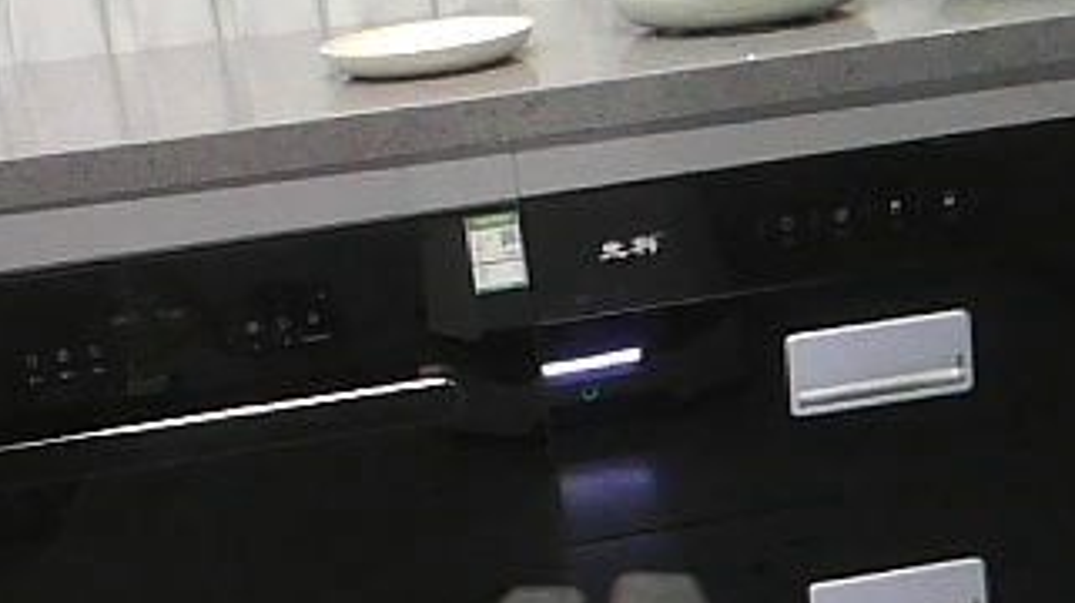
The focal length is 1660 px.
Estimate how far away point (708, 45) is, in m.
1.445
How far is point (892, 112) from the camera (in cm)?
138.4
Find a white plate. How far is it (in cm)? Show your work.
Position in the image: (477, 38)
Edges: (330, 60), (526, 35)
Size in the image = √((526 − 330)² + (60 − 35)²) = 198 px
Real size ≈ 17.4 cm
Depth = focal length × real size / size in the image = 1660 × 17.4 / 198 = 145.9 cm
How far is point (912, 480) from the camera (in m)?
1.482
